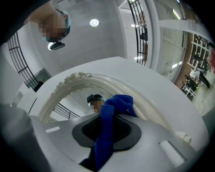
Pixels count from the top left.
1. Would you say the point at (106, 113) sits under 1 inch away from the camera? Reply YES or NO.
NO
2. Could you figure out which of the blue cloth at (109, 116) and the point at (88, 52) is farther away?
point at (88, 52)
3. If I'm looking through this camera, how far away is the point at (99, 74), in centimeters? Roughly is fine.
22
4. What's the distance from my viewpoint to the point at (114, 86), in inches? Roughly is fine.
5
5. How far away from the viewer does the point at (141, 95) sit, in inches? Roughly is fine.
4
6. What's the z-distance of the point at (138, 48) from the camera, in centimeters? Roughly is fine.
204
